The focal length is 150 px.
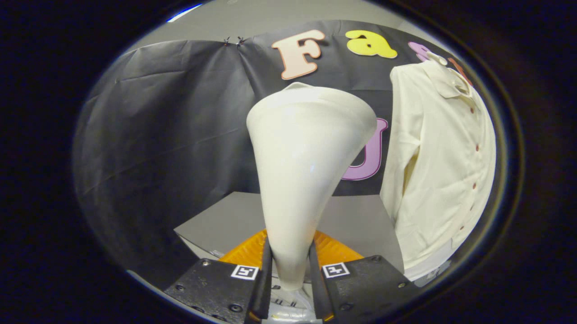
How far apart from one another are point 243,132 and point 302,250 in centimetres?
54.4

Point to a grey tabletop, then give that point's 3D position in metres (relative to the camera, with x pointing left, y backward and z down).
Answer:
[356,225], at (-0.138, -0.270, 0.141)

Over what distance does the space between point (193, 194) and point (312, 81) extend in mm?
677

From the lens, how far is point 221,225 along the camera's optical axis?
316 millimetres

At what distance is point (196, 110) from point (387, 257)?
70.6 centimetres

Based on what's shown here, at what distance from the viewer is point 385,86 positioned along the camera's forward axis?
39.4 cm

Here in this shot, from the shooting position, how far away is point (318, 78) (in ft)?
1.562

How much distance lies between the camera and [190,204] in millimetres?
446

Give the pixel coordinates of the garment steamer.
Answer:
(307,180)

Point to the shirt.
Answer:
(439, 171)

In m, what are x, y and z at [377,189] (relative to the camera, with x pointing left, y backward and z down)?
(-0.376, -0.565, 0.107)

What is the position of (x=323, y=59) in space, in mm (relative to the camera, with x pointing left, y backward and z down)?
(-131, -431, -510)

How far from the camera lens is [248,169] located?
0.587 m

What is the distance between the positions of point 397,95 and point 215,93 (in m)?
0.606

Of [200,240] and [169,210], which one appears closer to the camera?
[200,240]

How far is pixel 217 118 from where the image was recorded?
0.486 meters

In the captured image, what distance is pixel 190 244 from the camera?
0.786 ft

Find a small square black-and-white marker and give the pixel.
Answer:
[244,272]

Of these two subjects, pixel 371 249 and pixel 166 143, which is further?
pixel 166 143

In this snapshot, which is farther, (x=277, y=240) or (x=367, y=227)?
(x=367, y=227)

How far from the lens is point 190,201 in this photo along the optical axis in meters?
0.444
